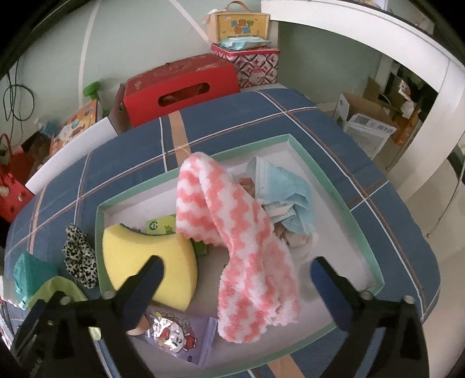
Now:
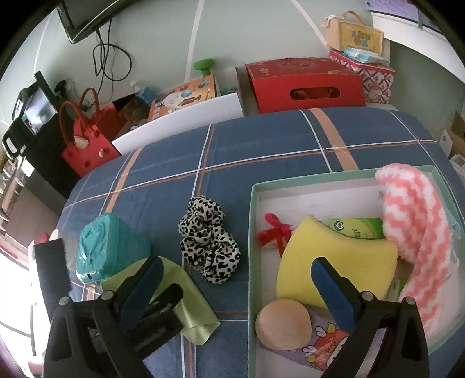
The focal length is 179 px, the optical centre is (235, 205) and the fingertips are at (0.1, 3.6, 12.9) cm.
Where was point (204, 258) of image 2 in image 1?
[79, 270]
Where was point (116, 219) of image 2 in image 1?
[27, 255]
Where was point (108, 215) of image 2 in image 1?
[23, 254]
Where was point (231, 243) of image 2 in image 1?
[90, 256]
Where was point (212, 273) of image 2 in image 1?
[85, 281]
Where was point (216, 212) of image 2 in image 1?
[79, 234]
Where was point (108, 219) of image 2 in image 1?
[23, 256]
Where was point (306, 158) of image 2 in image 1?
[150, 166]
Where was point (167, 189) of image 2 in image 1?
[62, 221]
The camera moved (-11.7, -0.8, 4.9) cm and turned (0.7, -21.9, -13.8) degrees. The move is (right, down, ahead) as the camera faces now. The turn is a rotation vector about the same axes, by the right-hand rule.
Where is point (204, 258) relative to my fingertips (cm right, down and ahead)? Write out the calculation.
Same point in image 1: (79, 270)
Lens distortion: too large to triangulate
Depth ≈ 18.0 cm
Right of the camera ≈ -3.2 cm
Down from the camera ≈ 5.6 cm
From the fingertips = (right, down, depth) - fingertips = (-3.2, 5.6, 18.0) - (0.1, 3.6, 12.9) = (-3.3, 2.0, 5.1) cm
Between the fingers? no
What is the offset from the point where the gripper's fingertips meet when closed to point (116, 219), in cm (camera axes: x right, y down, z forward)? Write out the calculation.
Same point in image 1: (27, 255)
Lens distortion: too large to triangulate
Depth ≈ 16.7 cm
Right of the camera ≈ -13.3 cm
Down from the camera ≈ 1.6 cm
From the fingertips = (right, down, depth) - fingertips = (-13.3, 1.6, 16.7) - (0.1, 3.6, 12.9) = (-13.4, -2.0, 3.8) cm
Between the fingers? no
